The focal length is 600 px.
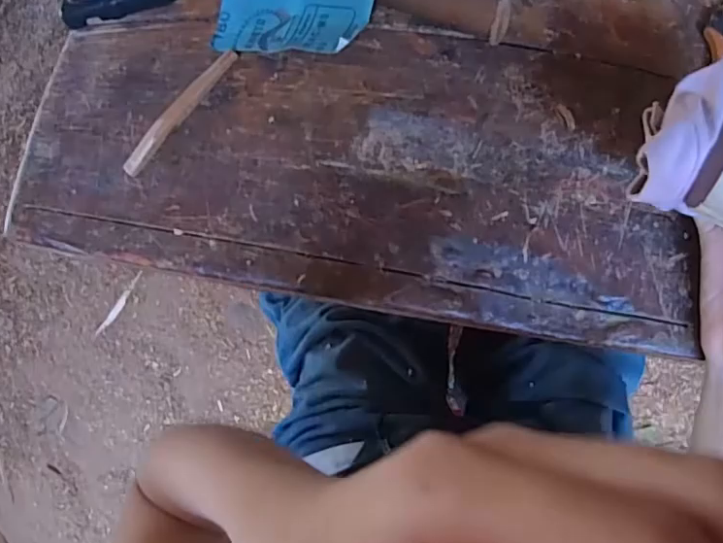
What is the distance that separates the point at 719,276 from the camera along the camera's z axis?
309 mm

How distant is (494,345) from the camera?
0.668 meters

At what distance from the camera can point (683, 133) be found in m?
0.244

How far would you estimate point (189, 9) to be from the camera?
0.406 metres

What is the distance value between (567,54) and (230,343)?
101.3 cm

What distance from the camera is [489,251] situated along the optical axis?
363mm

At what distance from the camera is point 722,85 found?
25.5cm

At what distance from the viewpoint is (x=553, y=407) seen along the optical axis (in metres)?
0.543

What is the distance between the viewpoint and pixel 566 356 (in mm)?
593

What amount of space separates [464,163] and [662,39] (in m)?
0.191

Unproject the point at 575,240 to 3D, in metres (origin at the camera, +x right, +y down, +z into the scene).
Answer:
(0.135, -0.020, 0.358)

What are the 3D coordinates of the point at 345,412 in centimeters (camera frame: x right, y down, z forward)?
(-1.6, 13.7, 56.8)

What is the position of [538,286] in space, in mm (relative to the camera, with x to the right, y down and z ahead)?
(110, 9, 361)

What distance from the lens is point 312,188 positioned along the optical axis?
1.221 ft

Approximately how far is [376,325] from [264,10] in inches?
13.09

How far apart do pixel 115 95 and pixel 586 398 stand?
507mm
